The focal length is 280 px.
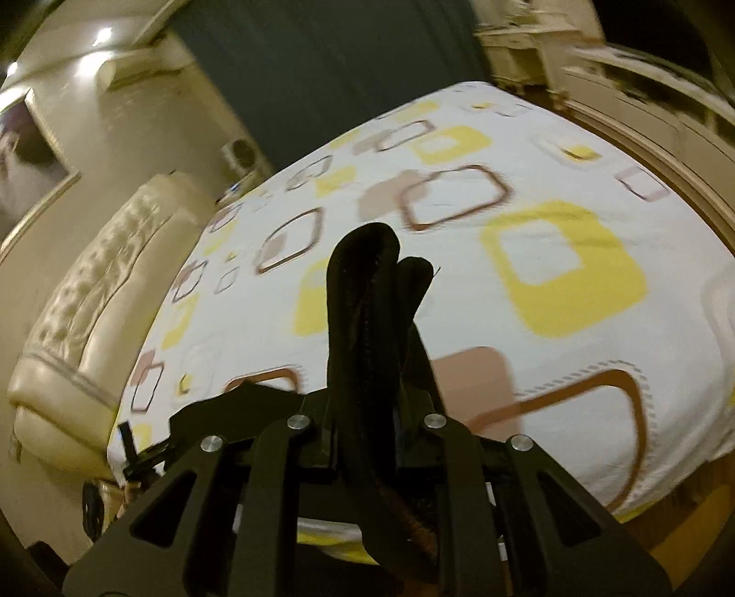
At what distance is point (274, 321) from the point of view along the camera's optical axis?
595 mm

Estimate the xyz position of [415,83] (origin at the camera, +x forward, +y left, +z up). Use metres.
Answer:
(2.236, -0.479, 2.160)

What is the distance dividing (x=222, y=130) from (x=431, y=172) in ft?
10.208

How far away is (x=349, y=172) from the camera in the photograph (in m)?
0.940

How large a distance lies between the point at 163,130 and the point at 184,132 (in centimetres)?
27.8

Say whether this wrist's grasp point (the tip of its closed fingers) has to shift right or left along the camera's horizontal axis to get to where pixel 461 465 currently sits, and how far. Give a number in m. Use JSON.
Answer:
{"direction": "right", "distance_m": 0.023}

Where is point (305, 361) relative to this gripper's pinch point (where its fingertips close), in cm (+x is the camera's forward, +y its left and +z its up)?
(34.4, 10.9, -7.6)

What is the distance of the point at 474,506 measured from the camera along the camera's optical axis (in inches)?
1.82

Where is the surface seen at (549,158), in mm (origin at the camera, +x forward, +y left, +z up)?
(472, -400, 305)

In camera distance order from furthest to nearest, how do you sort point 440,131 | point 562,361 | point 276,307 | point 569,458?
point 440,131
point 276,307
point 562,361
point 569,458

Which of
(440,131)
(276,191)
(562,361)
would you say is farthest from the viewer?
(276,191)

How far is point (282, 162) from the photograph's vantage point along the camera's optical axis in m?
2.912

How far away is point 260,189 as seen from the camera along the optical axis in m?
1.572

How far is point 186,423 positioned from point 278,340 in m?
0.292

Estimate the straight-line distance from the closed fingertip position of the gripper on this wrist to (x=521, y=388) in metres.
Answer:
0.238

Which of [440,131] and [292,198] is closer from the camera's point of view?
[440,131]

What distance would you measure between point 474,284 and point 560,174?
32.3 cm

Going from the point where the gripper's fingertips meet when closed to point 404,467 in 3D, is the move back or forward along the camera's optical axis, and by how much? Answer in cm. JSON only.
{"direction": "back", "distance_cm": 6.3}

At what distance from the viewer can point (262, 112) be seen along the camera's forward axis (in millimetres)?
2441

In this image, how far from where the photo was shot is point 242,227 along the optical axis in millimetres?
1206

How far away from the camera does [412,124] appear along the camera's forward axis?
0.991 meters

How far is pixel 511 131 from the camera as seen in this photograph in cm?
61.3

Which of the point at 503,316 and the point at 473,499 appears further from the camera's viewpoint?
the point at 503,316

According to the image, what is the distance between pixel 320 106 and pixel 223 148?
3.561ft

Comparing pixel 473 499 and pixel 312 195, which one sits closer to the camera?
pixel 473 499

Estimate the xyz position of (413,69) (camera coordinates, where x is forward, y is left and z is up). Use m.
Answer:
(2.123, -0.459, 2.277)

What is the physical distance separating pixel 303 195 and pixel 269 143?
2340 mm
